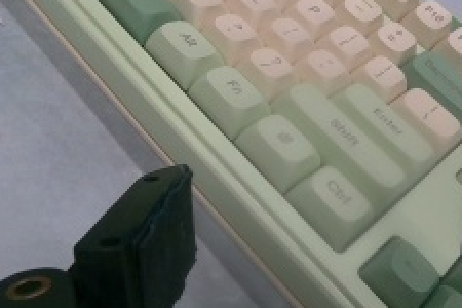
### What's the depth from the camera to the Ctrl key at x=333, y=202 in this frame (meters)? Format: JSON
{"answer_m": 0.129}

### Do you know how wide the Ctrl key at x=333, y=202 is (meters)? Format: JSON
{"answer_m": 0.022}

